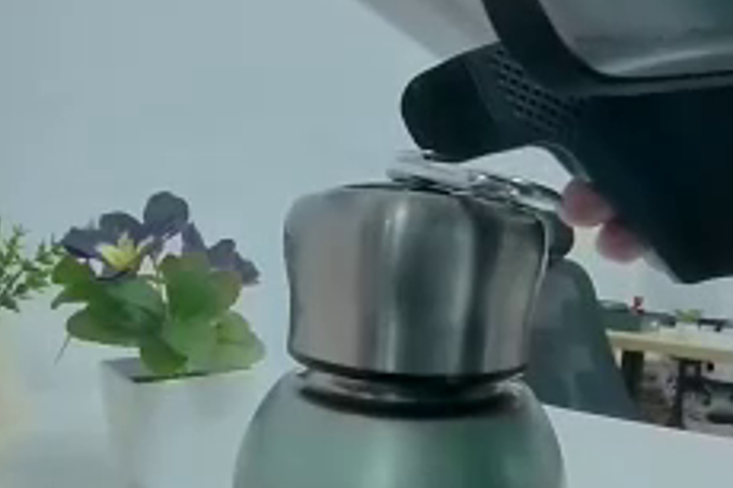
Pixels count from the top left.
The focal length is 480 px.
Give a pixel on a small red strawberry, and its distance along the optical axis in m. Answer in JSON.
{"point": null, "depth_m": null}

Locate a steel lid with one point. Answer in JSON.
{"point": [403, 282]}

